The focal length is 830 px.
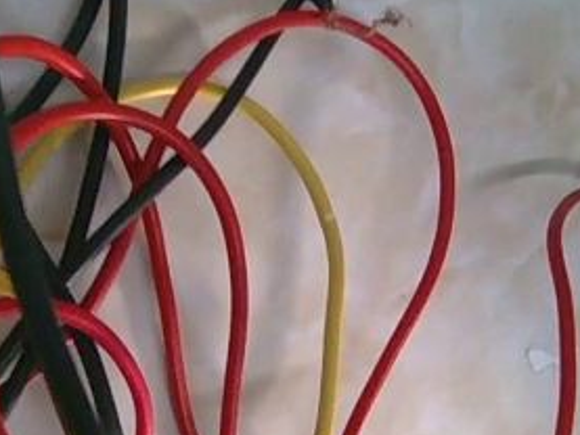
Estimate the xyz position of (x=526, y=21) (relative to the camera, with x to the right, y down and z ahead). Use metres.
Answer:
(0.059, -0.049, 0.214)

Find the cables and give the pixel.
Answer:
(59,354)

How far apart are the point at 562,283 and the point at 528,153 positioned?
3.6cm

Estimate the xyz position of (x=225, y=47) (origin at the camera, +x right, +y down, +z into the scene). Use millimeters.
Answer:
(-12, -31, 150)

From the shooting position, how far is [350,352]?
0.184 metres

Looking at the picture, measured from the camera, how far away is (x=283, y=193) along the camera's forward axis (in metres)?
0.171

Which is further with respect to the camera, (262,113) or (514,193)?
(514,193)

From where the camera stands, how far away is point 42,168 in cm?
13.9

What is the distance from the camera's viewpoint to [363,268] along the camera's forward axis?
0.607ft

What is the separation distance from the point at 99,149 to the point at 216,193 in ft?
0.072

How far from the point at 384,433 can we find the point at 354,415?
0.043ft

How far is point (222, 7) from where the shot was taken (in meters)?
0.160

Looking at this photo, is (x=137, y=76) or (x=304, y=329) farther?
(x=304, y=329)

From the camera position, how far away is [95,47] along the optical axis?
0.145 meters

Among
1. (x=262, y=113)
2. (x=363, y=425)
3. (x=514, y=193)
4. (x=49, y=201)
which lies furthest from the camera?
(x=514, y=193)

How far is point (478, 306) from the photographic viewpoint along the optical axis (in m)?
0.208

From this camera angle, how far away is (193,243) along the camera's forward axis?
15.8 cm

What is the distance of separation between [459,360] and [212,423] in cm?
7.1
